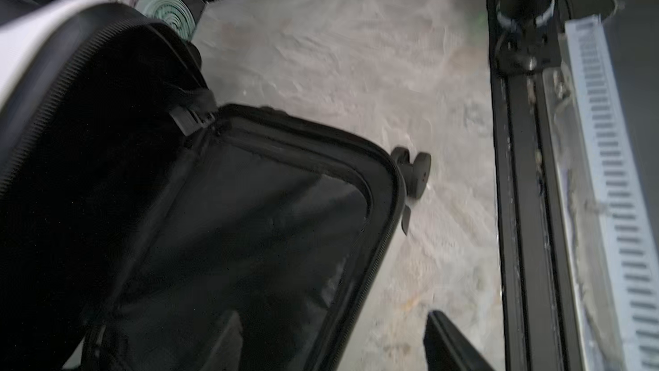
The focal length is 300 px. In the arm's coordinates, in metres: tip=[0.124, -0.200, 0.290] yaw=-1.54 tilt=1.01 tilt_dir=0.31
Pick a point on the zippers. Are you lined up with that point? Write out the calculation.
Zippers: at (23, 148)
Going straight down, the gripper lands at: (436, 313)
Gap right in the image ≈ -0.143 m
Gap up in the image ≈ 0.065 m
Image right, in the arm's axes = (cos(yaw), sin(yaw)) = (cos(-1.54), sin(-1.54)) = (0.031, -1.000)
Image up, in the arm's axes = (-sin(yaw), cos(yaw)) = (1.000, 0.031)
Move = gap right · image right + gap up · image up = -0.143 · (0.031, -1.000) + 0.065 · (1.000, 0.031) = (0.061, 0.145) m
New position = tip + move = (0.124, -0.200) + (0.061, 0.145) = (0.185, -0.055) m
Length of the move = √(0.061² + 0.145²) = 0.157 m
Lined up (within 0.02 m)? 0.157 ≥ 0.02, so no
